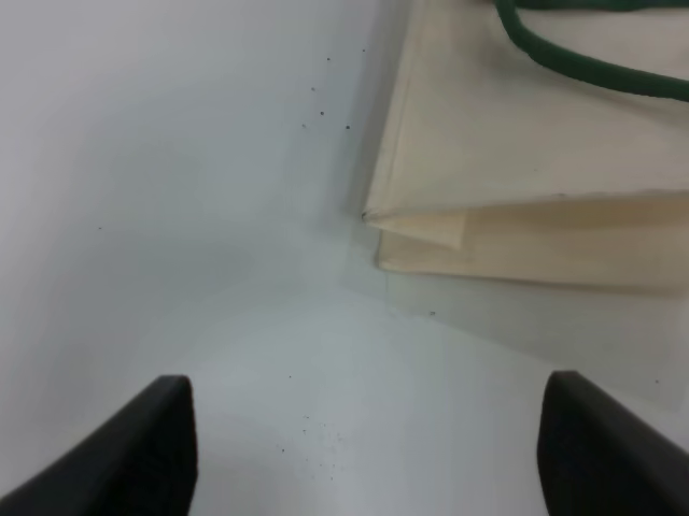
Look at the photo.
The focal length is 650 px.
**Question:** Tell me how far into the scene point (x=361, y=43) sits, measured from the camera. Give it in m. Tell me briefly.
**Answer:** I'd say 0.546 meters.

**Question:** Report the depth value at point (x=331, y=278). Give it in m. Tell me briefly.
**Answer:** Approximately 0.421 meters.

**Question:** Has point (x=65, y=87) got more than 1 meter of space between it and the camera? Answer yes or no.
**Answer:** no

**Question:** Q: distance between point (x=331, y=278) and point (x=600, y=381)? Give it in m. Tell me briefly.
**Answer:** Around 0.172 meters.

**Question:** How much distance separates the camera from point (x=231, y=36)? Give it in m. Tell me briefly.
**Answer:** Depth: 0.553 meters.

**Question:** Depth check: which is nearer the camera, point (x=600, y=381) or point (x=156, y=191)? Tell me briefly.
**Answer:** Point (x=600, y=381) is nearer the lens.

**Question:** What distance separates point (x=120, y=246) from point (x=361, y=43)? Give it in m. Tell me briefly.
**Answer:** My estimate is 0.260 meters.

